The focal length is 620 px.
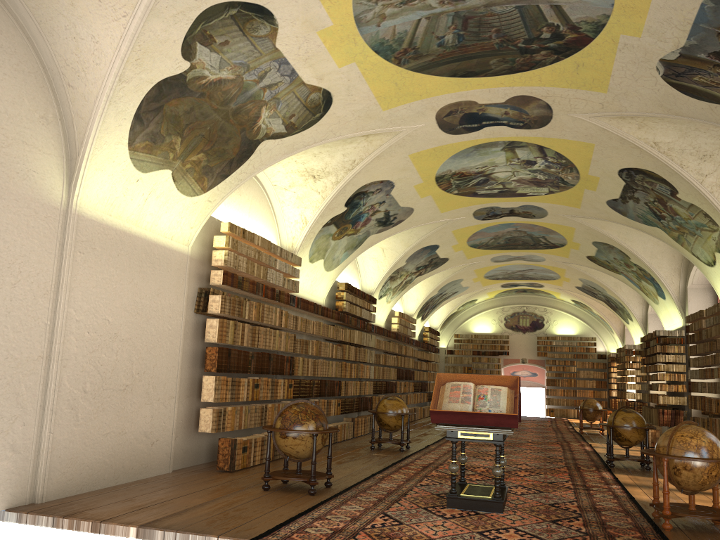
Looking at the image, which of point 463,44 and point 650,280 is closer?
point 463,44

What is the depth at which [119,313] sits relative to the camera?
996 centimetres

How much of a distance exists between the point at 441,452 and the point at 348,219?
6686 mm

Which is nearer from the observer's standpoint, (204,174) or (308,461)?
(204,174)

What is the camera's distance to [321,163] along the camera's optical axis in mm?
14677

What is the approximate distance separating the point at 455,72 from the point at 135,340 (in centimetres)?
739

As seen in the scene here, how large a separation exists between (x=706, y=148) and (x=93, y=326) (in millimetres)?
11939

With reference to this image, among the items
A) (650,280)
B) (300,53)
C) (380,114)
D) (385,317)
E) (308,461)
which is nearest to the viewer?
(300,53)

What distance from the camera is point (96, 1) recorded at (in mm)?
7897

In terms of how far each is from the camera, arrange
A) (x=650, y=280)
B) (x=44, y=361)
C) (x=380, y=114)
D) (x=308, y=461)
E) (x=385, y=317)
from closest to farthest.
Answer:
(x=44, y=361), (x=380, y=114), (x=308, y=461), (x=650, y=280), (x=385, y=317)

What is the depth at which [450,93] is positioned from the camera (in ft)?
40.3

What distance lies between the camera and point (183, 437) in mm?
11885

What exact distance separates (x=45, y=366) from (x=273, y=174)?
25.5ft

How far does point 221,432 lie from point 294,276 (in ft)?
15.8

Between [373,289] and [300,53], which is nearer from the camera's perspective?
[300,53]

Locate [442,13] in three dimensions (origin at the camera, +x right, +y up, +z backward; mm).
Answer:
(1281, 4166, -9665)

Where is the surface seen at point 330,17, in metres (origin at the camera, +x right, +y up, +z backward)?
(-0.44, 3.99, -9.41)

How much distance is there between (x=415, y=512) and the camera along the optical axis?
8.66m

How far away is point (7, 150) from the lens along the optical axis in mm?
7959

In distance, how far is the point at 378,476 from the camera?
11.7 meters

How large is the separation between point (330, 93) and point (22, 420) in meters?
7.30

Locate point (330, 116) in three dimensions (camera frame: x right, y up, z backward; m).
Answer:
(-0.58, 3.24, -12.16)

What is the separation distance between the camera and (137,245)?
34.1ft
